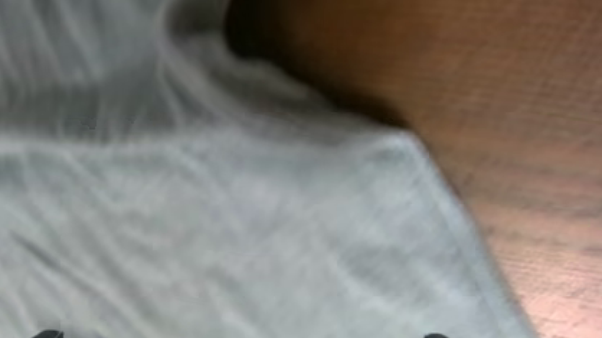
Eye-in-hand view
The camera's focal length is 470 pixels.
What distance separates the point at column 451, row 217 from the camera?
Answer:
14.0cm
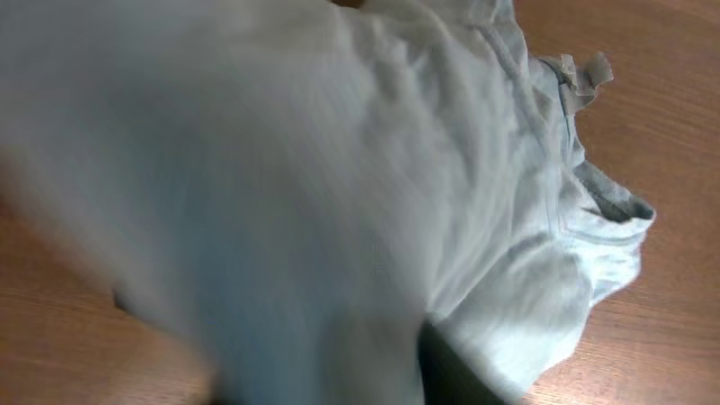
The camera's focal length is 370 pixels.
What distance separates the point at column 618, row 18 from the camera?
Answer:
28.9cm
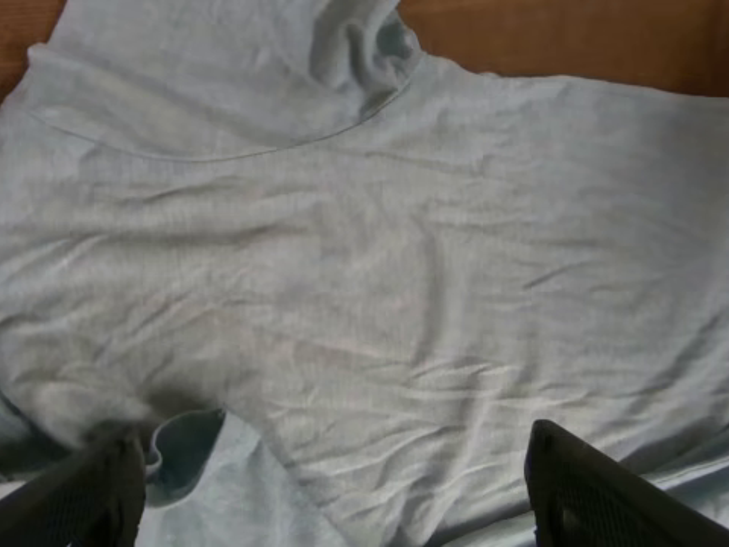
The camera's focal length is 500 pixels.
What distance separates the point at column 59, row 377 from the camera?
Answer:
21.4cm
